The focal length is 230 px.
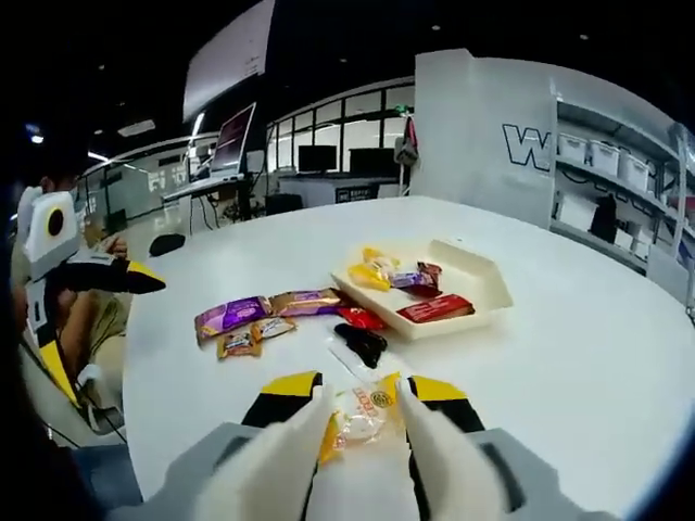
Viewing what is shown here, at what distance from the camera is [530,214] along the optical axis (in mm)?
873

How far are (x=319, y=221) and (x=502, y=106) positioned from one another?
2.620 metres

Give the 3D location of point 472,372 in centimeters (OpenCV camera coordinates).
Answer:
(9.4, 8.4, 16.3)

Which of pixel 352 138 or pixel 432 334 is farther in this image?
pixel 352 138

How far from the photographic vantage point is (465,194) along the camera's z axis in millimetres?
2301

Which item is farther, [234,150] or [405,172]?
[405,172]

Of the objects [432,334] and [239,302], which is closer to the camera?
[432,334]

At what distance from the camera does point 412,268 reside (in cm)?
31.5

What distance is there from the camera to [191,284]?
270 mm

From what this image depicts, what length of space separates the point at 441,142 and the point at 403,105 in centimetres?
138.2

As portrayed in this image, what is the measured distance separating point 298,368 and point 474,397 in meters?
0.140

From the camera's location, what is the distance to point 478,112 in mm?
1843

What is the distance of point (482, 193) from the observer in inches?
85.97

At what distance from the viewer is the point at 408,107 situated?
9.392ft

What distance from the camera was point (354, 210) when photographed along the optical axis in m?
0.710

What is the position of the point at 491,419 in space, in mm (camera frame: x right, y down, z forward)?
(94, 106, 121)

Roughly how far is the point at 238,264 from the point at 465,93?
2855 millimetres

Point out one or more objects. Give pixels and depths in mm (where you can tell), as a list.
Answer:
- tray [478,284]: 284 mm
- desk [565,357]
- yellow snack packet [358,416]
